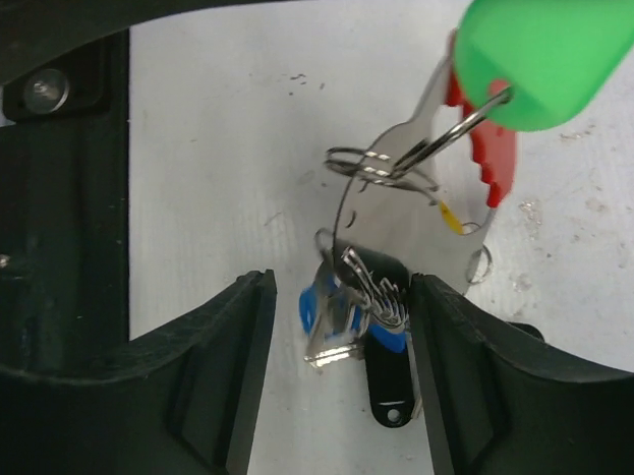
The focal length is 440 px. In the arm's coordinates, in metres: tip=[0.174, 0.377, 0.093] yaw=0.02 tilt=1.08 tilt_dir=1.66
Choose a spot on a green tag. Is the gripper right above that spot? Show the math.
Green tag: at (548, 38)
Going straight down, the gripper lands at: (340, 284)
Offset right in the picture ≈ 0.043 m
Offset up in the picture ≈ 0.025 m
Picture right, in the arm's axes = (cos(yaw), sin(yaw)) = (cos(0.02), sin(0.02)) = (1.000, 0.020)
Picture up, in the arm's axes = (-sin(yaw), cos(yaw)) = (-0.020, 1.000)
Move = offset right × picture right + offset up × picture up = 0.043 × (1.000, 0.020) + 0.025 × (-0.020, 1.000) = (0.042, 0.026) m
New position = tip + move = (0.174, 0.377) + (0.042, 0.026) = (0.216, 0.403) m
Distance to move = √(0.042² + 0.026²) = 0.049 m
Lined up (within 0.02 m)? 0.049 ≥ 0.02, so no
